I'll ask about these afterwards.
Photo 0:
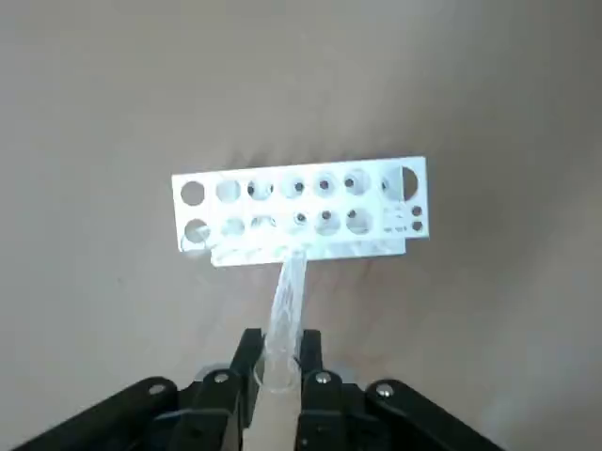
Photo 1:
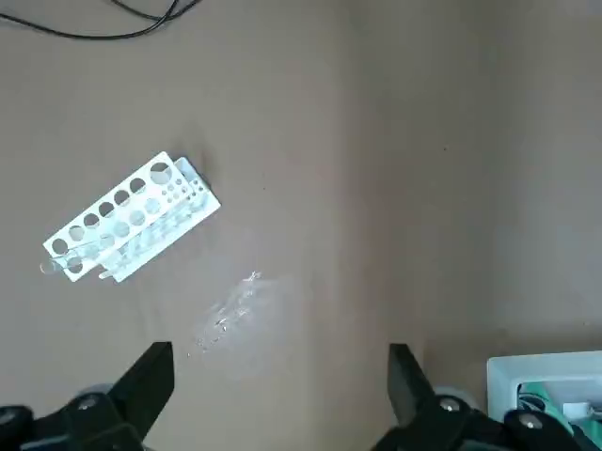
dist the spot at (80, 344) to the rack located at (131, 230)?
~10.9 inches
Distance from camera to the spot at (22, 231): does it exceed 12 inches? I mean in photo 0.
Yes
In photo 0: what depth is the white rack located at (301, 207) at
~12.2 inches
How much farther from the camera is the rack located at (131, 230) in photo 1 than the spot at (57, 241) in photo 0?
2.9 inches
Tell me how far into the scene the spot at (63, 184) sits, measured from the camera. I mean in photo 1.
~23.4 inches
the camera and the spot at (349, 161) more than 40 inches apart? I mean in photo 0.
No
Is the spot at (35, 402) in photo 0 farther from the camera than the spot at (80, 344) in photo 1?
No
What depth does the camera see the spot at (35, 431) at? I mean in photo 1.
~3.7 inches
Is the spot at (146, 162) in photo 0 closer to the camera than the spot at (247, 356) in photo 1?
Yes
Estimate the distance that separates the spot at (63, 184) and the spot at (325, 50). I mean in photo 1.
~18.7 inches
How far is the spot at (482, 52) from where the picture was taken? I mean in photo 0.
~15.0 inches
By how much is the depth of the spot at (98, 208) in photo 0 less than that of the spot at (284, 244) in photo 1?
7.2 inches
